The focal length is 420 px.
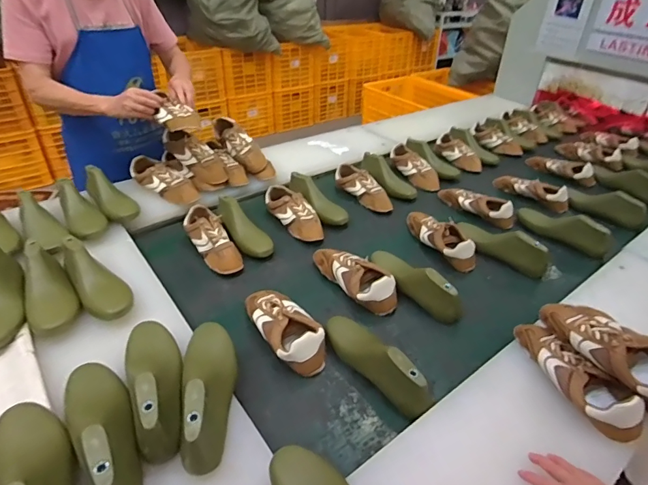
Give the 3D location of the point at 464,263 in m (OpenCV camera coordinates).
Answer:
(0.359, 0.052, 1.055)

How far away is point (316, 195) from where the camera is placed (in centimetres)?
123.2

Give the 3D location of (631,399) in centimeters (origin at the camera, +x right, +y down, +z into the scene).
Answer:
(46.5, 23.8, 61.9)

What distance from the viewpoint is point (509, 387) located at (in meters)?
0.740

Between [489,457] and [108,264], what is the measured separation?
85.7 centimetres

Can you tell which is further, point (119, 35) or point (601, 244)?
point (119, 35)

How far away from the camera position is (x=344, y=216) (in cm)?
120.7

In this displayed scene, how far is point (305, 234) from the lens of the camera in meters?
1.132

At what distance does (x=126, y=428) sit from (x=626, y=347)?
30.58 inches

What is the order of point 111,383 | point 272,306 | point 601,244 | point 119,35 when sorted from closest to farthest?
1. point 111,383
2. point 272,306
3. point 601,244
4. point 119,35

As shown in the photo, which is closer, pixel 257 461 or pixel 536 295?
pixel 257 461

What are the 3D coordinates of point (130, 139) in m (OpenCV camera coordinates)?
(-0.611, -0.328, 1.361)

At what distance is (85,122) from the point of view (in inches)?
50.12

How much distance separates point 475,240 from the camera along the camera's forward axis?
1.099 m

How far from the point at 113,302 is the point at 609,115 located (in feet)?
7.872

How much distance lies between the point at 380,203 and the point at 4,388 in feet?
3.113

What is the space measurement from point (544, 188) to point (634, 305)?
18.84 inches

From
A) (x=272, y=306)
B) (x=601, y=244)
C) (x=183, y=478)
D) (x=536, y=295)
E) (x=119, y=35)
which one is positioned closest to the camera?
(x=183, y=478)

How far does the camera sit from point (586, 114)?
2.157 meters

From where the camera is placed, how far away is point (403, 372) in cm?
71.0

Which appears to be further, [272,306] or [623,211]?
[623,211]

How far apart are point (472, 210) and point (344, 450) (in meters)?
0.821

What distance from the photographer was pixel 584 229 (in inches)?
43.88
